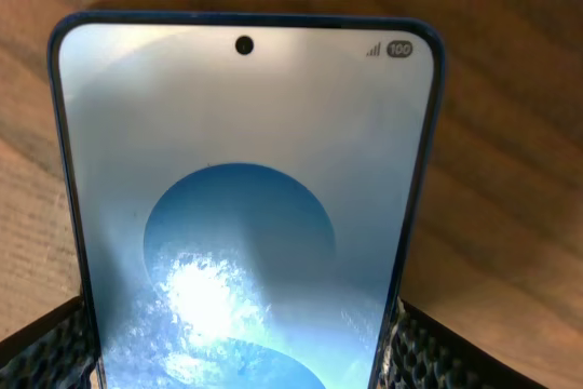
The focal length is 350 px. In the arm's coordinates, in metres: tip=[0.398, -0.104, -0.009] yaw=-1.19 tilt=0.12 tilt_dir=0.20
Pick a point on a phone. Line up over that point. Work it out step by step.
Phone: at (245, 120)
Spot straight below the gripper: (237, 318)
Error right in the picture: about 0.001 m
Error up in the picture: about 0.054 m
Picture right, in the arm's axes = (cos(yaw), sin(yaw)) = (cos(-1.19), sin(-1.19)) = (0.372, -0.928)
Picture up, in the arm's axes = (-sin(yaw), cos(yaw)) = (0.928, 0.372)
Move = error right * picture right + error up * picture up = 0.001 * (0.372, -0.928) + 0.054 * (0.928, 0.372) = (0.050, 0.019) m
Target = tip + move = (0.398, -0.104) + (0.050, 0.019) = (0.448, -0.085) m
Distance to move = sqrt(0.050^2 + 0.019^2) = 0.053 m
Lined up before moving (within 0.02 m)? 0.053 >= 0.02, so no
